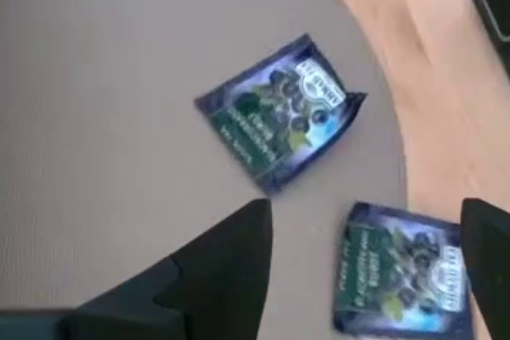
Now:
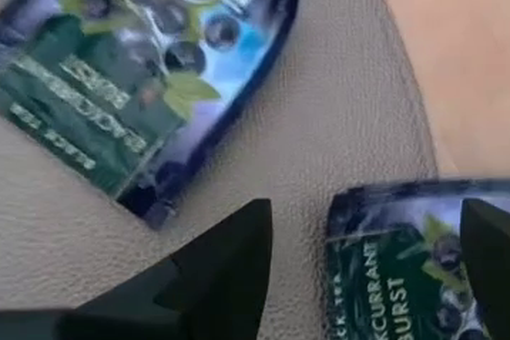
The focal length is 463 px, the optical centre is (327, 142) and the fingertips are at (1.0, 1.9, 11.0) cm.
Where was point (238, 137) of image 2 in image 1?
[317, 165]
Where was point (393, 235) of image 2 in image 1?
[378, 231]
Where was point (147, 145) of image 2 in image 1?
[276, 158]
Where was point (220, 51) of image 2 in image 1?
[317, 125]
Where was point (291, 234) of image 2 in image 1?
[330, 215]
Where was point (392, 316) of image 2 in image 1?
[370, 270]
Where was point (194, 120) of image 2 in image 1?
[299, 153]
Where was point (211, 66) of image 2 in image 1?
[311, 131]
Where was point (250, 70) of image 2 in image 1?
[328, 137]
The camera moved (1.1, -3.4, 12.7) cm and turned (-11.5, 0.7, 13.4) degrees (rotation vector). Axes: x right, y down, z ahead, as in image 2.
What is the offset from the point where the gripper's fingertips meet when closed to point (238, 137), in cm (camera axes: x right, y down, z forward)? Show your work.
In image 1: (317, 165)
Lens distortion: small
Without the rotation = (317, 165) rotated by (11.5, -0.7, -13.4) degrees = (306, 75)
Shift in x = 306 - 238 = 68 px
Pixels from centre = 306 - 327 = -21 px
Depth = (focal length × move right - pixels from centre × move ahead) / shift = (463 × 1.1 - (-21) × 12.7) / 68 = (509.3 - (-266.7)) / 68 = 776 / 68 = 11.4 cm
Right of the camera = (x - centre x) × depth / focal length = (238 - 327) × 11.4 / 463 = -2.2 cm
Down from the camera = (y - centre y) × depth / focal length = (137 - 142) × 11.4 / 463 = -0.1 cm
From the fingertips = (right, down, depth) - fingertips = (-2.2, -0.1, 11.4) - (1.0, 1.9, 11.0) = (-3.2, -2.0, 0.4) cm
Between the fingers? maybe
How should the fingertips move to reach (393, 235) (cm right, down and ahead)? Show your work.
In image 1: (378, 231)
Lens distortion: small
Without the rotation = (378, 231) rotated by (11.5, -0.7, -13.4) degrees = (380, 124)
Shift in y = 124 - 235 = -111 px
Pixels from centre = 124 - 142 = -18 px
Depth = (focal length × move down - pixels from centre × move ahead) / shift = (463 × (-3.4) - (-18) × 12.7) / (-111) = (-1574.2 - (-228.6)) / (-111) = -1345.6 / (-111) = 12.1 cm
Right of the camera = (x - centre x) × depth / focal length = (393 - 327) × 12.1 / 463 = 1.7 cm
Down from the camera = (y - centre y) × depth / focal length = (235 - 142) × 12.1 / 463 = 2.4 cm
From the fingertips = (right, down, depth) - fingertips = (1.7, 2.4, 12.1) - (1.0, 1.9, 11.0) = (0.7, 0.5, 1.1) cm
Between the fingers? maybe
